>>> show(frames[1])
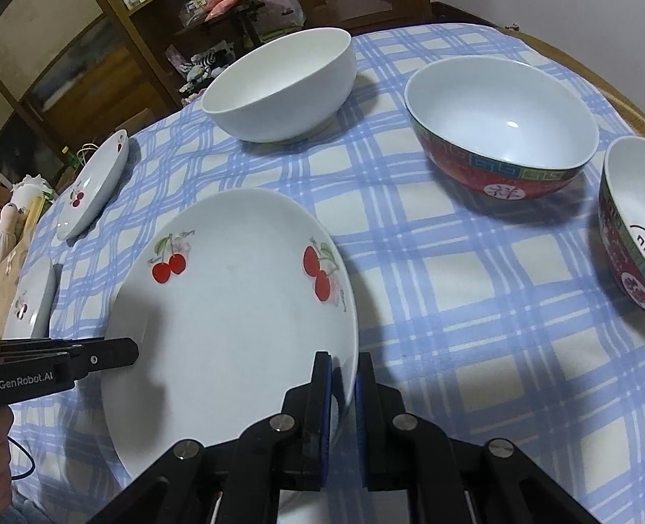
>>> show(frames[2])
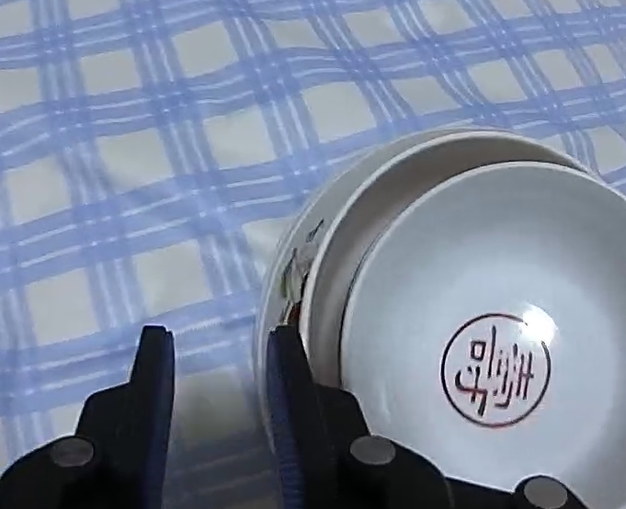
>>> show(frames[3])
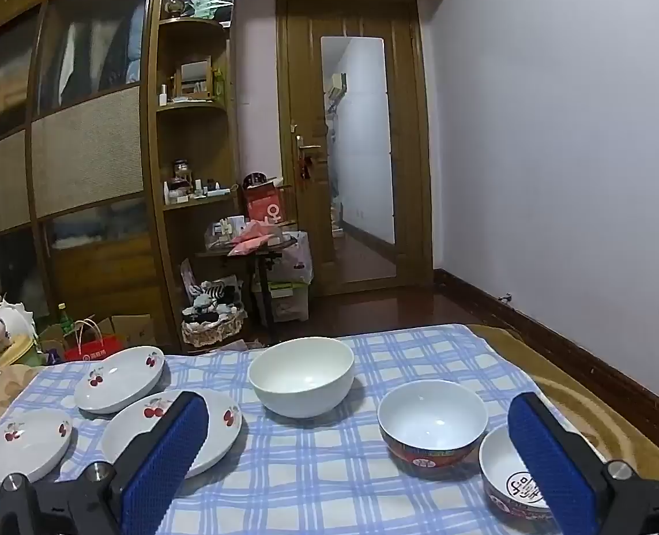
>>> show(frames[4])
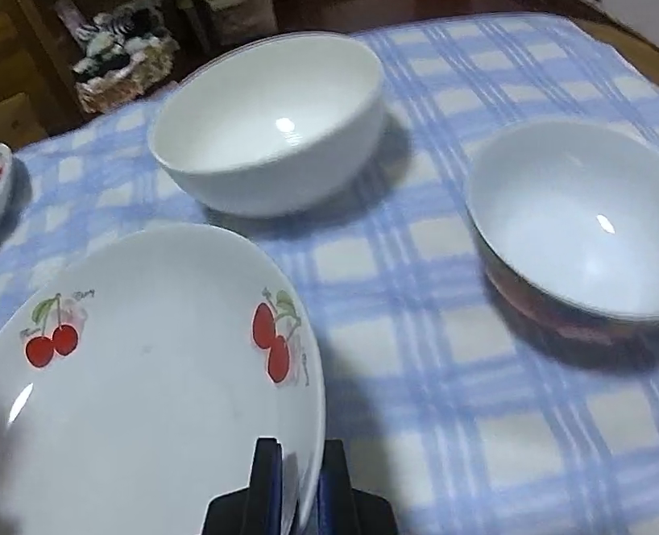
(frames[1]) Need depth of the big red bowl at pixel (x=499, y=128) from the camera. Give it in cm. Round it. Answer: 18 centimetres.
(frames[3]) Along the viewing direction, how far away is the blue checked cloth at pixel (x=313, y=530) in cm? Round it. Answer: 24 centimetres.
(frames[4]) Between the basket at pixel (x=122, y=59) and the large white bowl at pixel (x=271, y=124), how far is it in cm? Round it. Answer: 107 centimetres.
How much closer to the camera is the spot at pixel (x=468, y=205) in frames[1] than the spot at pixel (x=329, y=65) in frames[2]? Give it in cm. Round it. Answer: 12 centimetres.
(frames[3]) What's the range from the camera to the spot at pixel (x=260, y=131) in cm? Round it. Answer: 194 centimetres.
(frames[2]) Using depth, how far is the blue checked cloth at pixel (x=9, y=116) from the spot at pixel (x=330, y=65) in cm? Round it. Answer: 16 centimetres.
